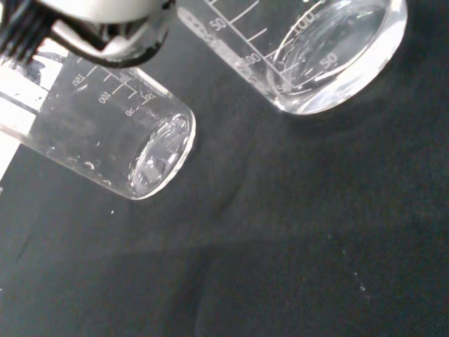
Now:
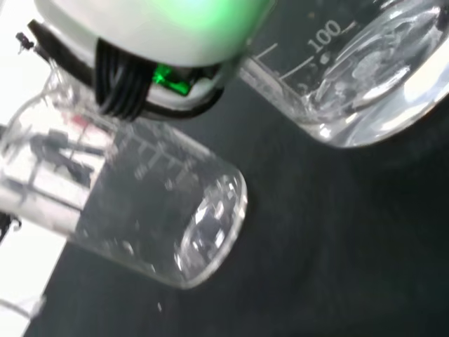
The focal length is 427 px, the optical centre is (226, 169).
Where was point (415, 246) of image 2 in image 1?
[302, 194]
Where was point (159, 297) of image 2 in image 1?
[112, 205]
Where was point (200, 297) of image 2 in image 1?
[146, 209]
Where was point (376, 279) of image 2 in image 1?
[273, 214]
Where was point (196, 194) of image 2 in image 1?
[152, 124]
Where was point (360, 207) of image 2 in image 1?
[275, 159]
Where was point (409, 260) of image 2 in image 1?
[296, 204]
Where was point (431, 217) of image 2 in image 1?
[317, 176]
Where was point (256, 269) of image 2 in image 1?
[193, 194]
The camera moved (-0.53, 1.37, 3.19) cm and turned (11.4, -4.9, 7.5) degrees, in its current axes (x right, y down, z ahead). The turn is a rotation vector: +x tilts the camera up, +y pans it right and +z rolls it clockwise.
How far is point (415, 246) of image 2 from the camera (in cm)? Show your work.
Match in image 1: (302, 194)
Lens distortion: small
With the camera's turn undone = (302, 194) rotated by (-11.4, 4.9, -7.5) degrees = (352, 269)
Parallax in x = 352 - 415 = -63 px
Pixels from centre = 352 - 226 = 126 px
Depth = (focal length * move right - pixels from centre * move ahead) / parallax = (427 * (-0.53) - 126 * 3.19) / (-63) = (-226.31 - 401.94) / (-63) = -628.25 / (-63) = 10.0 cm
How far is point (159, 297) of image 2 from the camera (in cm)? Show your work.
Match in image 1: (112, 205)
Lens distortion: small
With the camera's turn undone = (112, 205) rotated by (-11.4, 4.9, -7.5) degrees = (158, 304)
Parallax in y = 304 - 297 = 7 px, too small to triangulate
Depth ~ 21.6 cm
